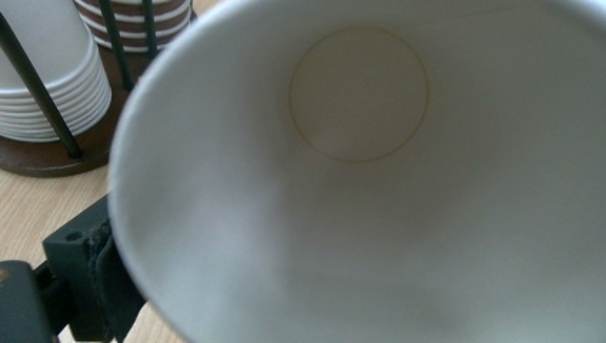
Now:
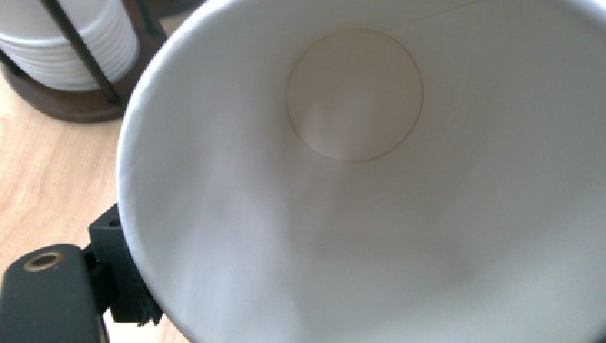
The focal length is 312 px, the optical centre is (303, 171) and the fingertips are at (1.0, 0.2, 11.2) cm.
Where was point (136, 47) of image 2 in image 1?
[109, 103]
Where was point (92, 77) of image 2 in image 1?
[53, 130]
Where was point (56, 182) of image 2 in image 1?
out of view
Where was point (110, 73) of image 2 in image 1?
[76, 128]
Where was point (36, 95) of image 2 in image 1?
out of view
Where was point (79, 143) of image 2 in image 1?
[27, 199]
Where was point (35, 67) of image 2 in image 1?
out of view
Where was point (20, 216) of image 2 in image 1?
out of view
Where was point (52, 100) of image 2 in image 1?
[4, 151]
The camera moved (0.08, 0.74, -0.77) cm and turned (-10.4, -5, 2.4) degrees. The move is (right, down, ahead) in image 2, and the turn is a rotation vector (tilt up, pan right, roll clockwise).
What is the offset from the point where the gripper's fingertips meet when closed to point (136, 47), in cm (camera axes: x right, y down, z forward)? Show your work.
Same point in image 1: (109, 103)
Lens distortion: small
Corrected for the turn = (109, 103) rotated by (10.4, 5, -2.4) degrees = (132, 54)
Parallax in y = 54 - 47 = 7 px, too small to triangulate
Depth by eye ~ 22.4 cm
Right of the camera = (x - centre x) * depth / focal length = (136 - 303) * 22.4 / 312 = -12.0 cm
Down from the camera = (y - centre y) * depth / focal length = (47 - 171) * 22.4 / 312 = -8.9 cm
From the fingertips = (right, down, depth) - fingertips = (-12.0, -8.9, 22.4) - (1.0, 0.2, 11.2) = (-13.0, -9.1, 11.2) cm
Between the fingers? no
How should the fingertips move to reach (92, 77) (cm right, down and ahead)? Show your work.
Same point in image 1: (53, 130)
Lens distortion: small
Corrected for the turn = (53, 130) rotated by (10.4, 5, -2.4) degrees = (84, 85)
Parallax in x = 84 - 92 = -8 px, too small to triangulate
Depth by eye ~ 20.2 cm
Right of the camera ~ -13.8 cm
Down from the camera ~ -6.2 cm
From the fingertips = (right, down, depth) - fingertips = (-13.8, -6.2, 20.2) - (1.0, 0.2, 11.2) = (-14.8, -6.4, 9.0) cm
Between the fingers? no
